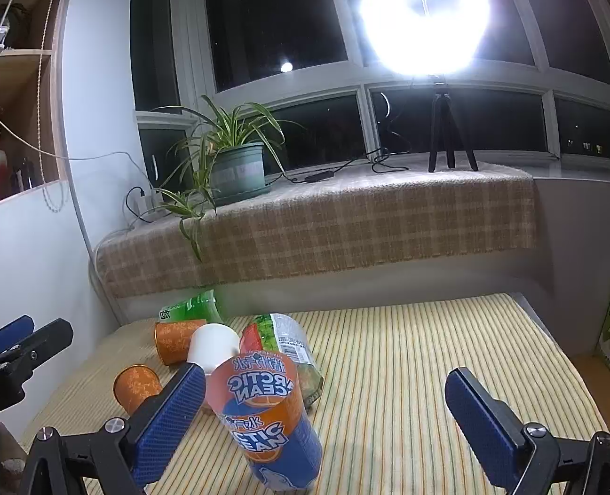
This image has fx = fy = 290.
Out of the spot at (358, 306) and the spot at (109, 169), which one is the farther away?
the spot at (109, 169)
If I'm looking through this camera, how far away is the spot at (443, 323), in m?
0.377 m
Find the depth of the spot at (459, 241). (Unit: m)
0.425 m
